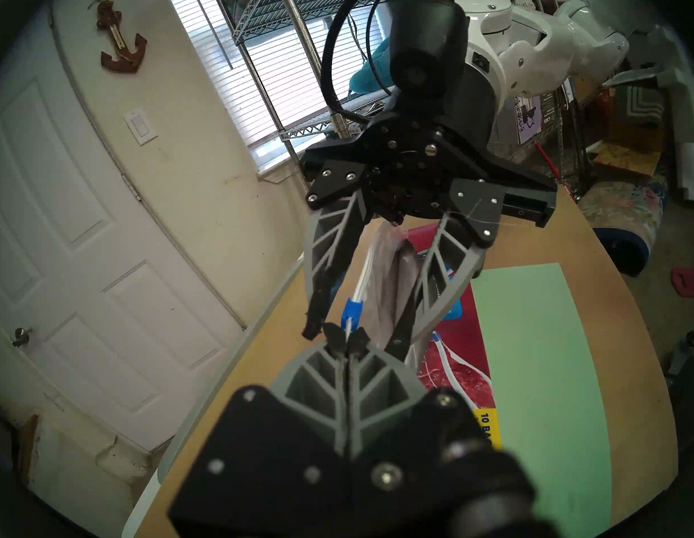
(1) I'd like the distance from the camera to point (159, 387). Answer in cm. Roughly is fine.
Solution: Point (159, 387) sits 112 cm from the camera.
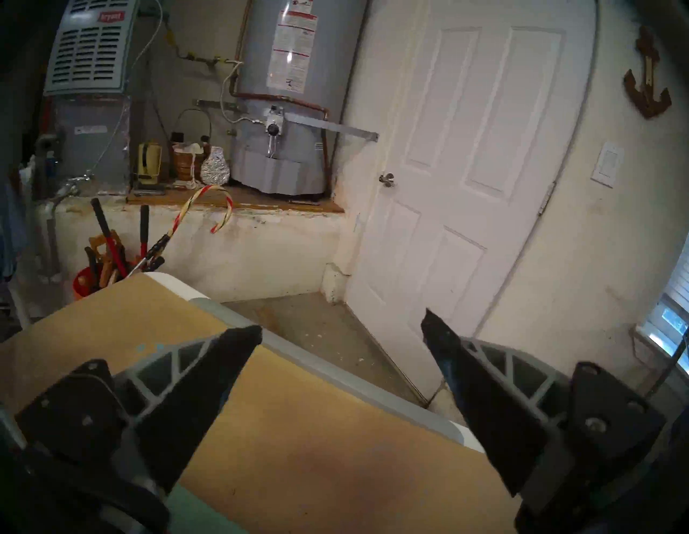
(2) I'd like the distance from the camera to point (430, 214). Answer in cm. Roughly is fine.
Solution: Point (430, 214) sits 114 cm from the camera.
